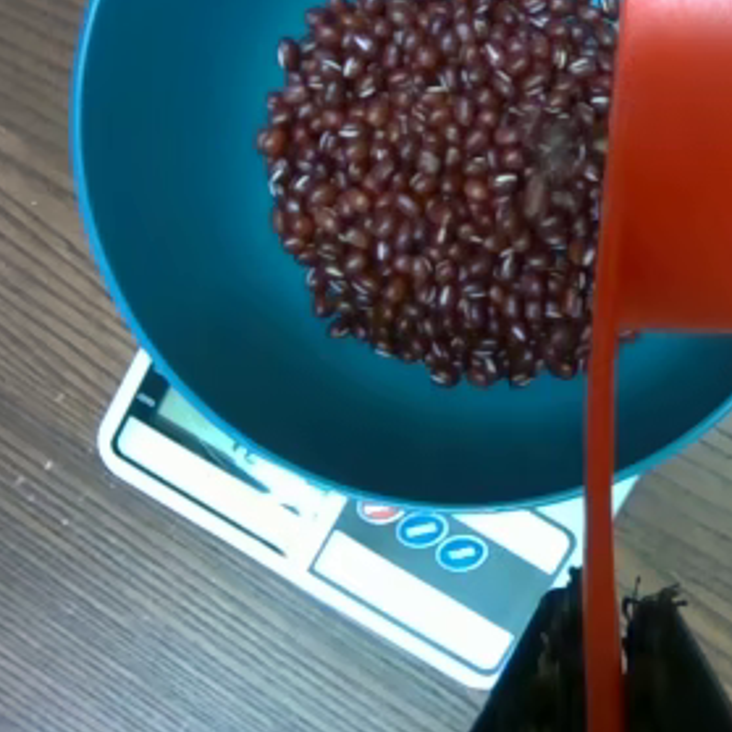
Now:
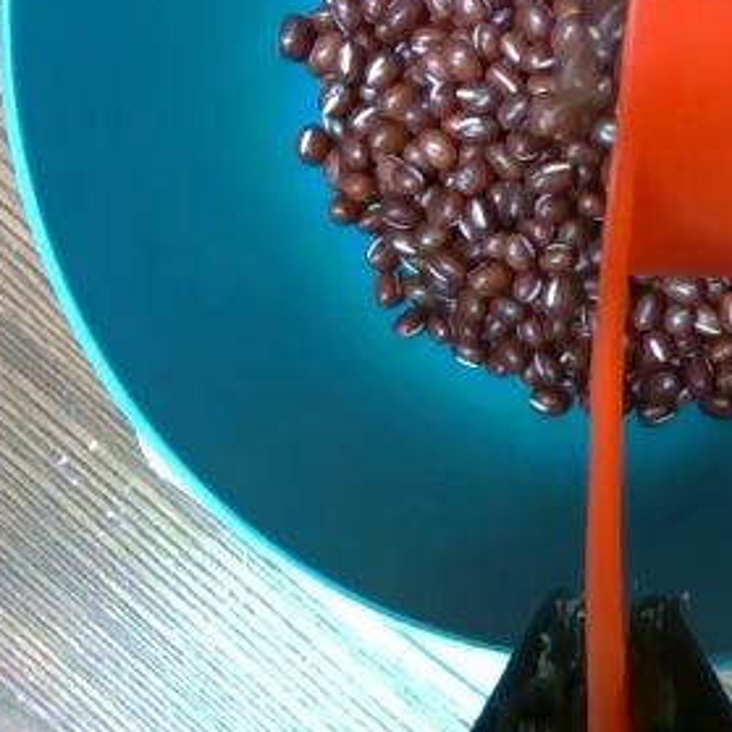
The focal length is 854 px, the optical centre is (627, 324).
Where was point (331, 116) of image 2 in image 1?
[274, 183]
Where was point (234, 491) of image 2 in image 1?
[241, 426]
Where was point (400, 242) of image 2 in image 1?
[328, 270]
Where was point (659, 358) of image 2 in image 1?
[519, 338]
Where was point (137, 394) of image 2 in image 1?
[171, 366]
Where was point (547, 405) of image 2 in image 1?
[441, 379]
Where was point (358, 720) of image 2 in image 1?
[293, 670]
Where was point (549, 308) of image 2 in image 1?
[440, 310]
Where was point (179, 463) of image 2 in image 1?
[204, 408]
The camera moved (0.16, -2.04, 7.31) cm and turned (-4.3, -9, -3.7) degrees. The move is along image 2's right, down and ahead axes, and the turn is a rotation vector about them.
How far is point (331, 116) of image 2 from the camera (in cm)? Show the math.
Match in image 1: (274, 183)
Lens distortion: small
Corrected for the turn = (274, 183) rotated by (4.3, 9, 3.7) degrees = (430, 107)
Shift in x = 430 - 331 = 99 px
Pixels from centre = 430 - 627 = -197 px
Depth = (focal length * move right - pixels from centre * move ahead) / shift = (854 * 0.16 - (-197) * 7.31) / 99 = (136.64 - (-1440.07)) / 99 = 1576.71 / 99 = 15.9 cm
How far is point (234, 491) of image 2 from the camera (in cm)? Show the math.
Match in image 1: (241, 426)
Lens distortion: small
Corrected for the turn = (241, 426) rotated by (4.3, 9, 3.7) degrees = (391, 338)
Shift in x = 391 - 234 = 157 px
Pixels from centre = 391 - 627 = -236 px
Depth = (focal length * move right - pixels from centre * move ahead) / shift = (854 * 0.16 - (-236) * 7.31) / 157 = (136.64 - (-1725.16)) / 157 = 1861.8 / 157 = 11.9 cm
